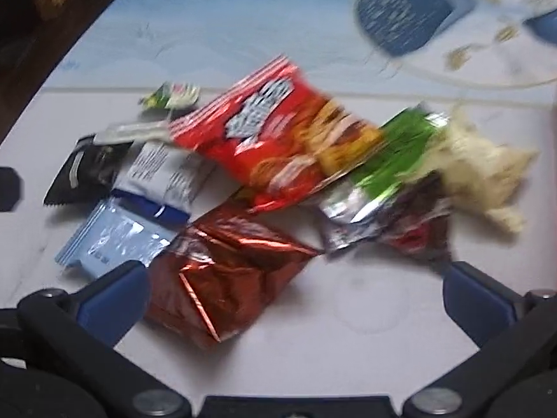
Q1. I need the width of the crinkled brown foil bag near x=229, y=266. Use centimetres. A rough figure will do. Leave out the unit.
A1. 7

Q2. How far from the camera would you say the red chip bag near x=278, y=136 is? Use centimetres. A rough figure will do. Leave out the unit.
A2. 28

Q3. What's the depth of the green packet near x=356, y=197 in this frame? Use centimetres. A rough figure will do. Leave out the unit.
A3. 28

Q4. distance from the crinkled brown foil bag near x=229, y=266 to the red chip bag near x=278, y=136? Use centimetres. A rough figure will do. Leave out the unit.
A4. 9

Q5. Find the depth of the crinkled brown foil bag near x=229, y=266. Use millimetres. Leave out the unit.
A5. 233

